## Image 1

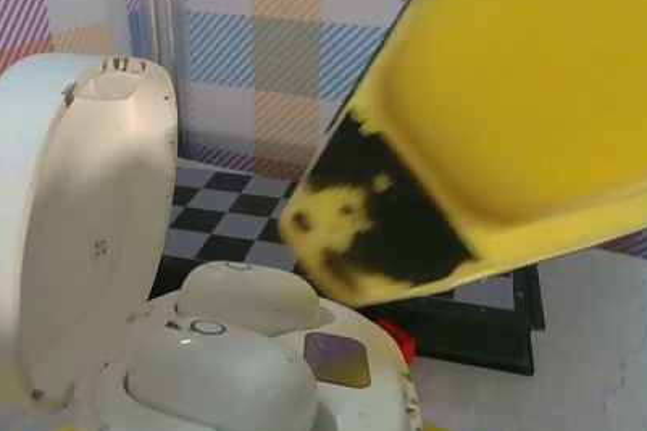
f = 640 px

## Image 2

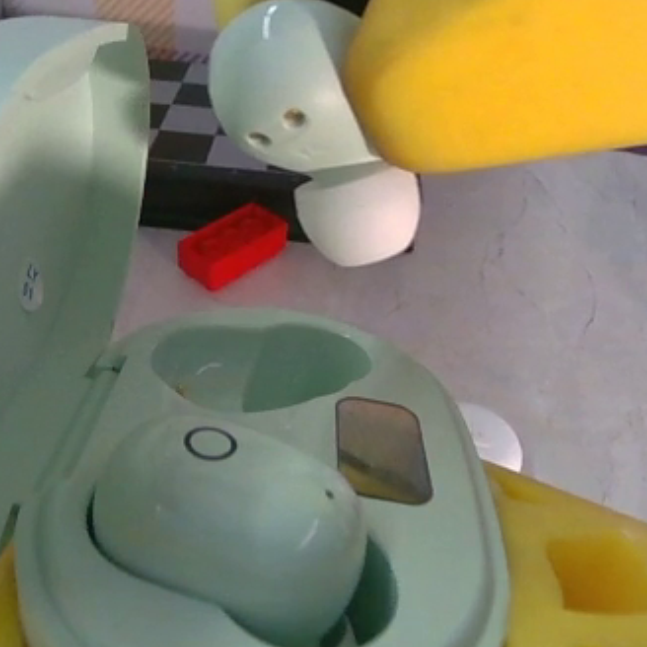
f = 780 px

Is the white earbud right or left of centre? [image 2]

left

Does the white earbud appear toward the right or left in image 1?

left

